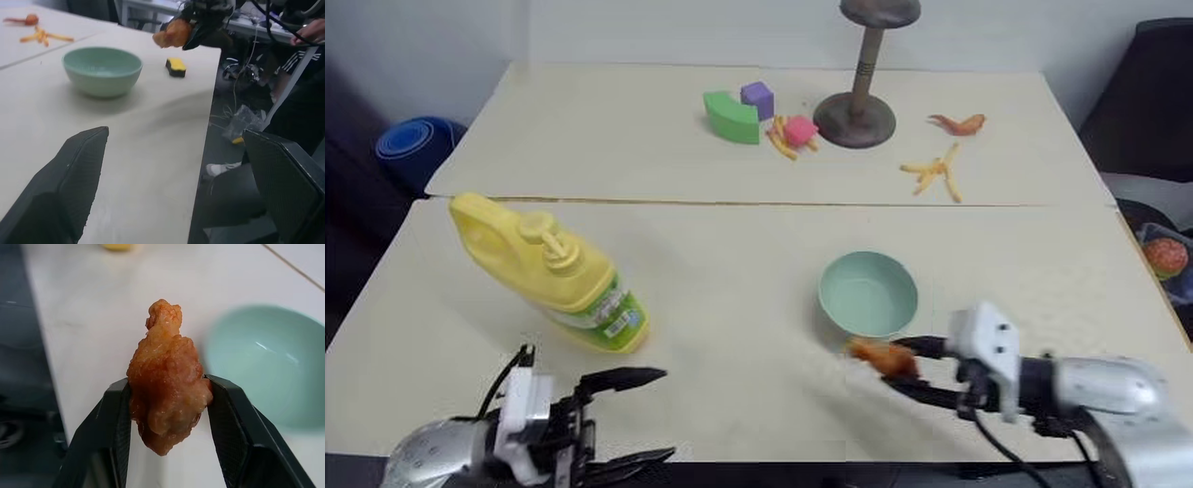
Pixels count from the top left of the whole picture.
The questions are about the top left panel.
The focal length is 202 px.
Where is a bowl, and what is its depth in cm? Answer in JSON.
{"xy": [101, 69], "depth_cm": 37.1}
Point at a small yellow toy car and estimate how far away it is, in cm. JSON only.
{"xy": [176, 66], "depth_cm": 44.8}
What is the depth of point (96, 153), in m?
0.083
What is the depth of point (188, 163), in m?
0.256
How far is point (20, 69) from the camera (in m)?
0.373
